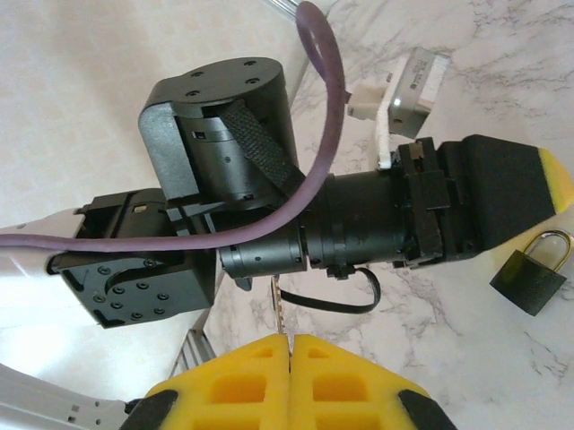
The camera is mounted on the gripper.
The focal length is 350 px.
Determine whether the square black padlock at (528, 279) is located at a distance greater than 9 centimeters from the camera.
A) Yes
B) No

A

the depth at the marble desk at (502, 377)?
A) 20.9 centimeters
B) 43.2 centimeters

A

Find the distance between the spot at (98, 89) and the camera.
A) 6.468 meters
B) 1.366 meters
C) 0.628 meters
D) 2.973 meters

C

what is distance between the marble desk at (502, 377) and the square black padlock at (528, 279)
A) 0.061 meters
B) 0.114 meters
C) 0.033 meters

A

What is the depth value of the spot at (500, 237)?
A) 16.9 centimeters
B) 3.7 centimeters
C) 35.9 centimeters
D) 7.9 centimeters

A

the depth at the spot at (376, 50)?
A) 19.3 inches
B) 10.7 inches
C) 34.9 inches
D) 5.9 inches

A

